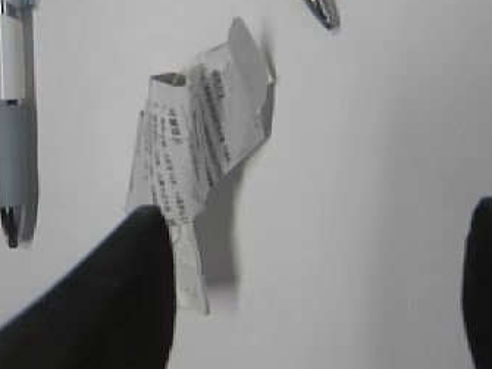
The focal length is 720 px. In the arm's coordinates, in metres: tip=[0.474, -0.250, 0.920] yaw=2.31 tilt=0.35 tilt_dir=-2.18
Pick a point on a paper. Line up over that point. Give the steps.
Paper: at (201, 115)
Spot straight below the gripper: (344, 142)
Offset right in the image ≈ -0.045 m
Offset up in the image ≈ 0.013 m
Image right, in the arm's axes = (cos(yaw), sin(yaw)) = (cos(2.31), sin(2.31)) = (-0.674, 0.739)
Image up, in the arm's axes = (-sin(yaw), cos(yaw)) = (-0.739, -0.674)
Move = offset right · image right + offset up · image up = -0.045 · (-0.674, 0.739) + 0.013 · (-0.739, -0.674) = (0.021, -0.042) m
Goal = tip + move = (0.474, -0.250) + (0.021, -0.042) = (0.495, -0.292) m
Length of the move = √(0.021² + (-0.042)²) = 0.047 m
Lined up before the move (within 0.02 m)? 0.047 ≥ 0.02, so no
